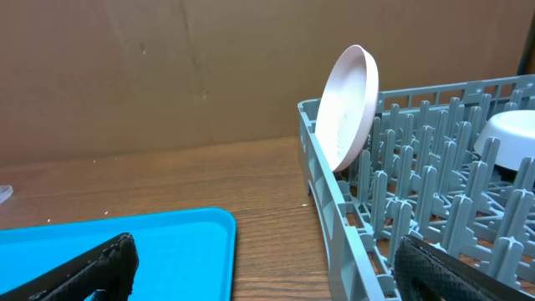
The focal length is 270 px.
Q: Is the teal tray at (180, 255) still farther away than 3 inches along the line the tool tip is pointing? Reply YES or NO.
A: YES
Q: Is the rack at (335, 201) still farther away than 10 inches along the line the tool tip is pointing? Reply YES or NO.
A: NO
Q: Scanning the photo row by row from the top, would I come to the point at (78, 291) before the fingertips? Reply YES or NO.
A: NO
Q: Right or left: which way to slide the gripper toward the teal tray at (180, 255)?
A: left
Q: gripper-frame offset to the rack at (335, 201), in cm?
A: right by 6.0, down by 6.8 and forward by 12.5
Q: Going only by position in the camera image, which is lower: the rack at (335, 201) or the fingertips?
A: the fingertips
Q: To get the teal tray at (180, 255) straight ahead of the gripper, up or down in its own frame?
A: down
